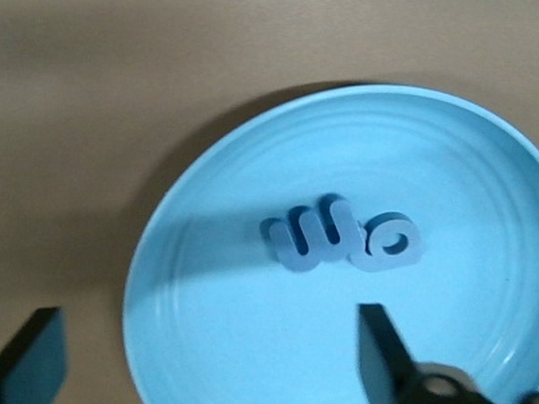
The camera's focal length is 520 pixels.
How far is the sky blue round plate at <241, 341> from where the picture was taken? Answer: approx. 0.235m
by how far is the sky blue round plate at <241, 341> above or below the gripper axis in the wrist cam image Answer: 0.046m down
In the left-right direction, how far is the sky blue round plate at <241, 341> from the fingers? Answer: 0.009m to the right
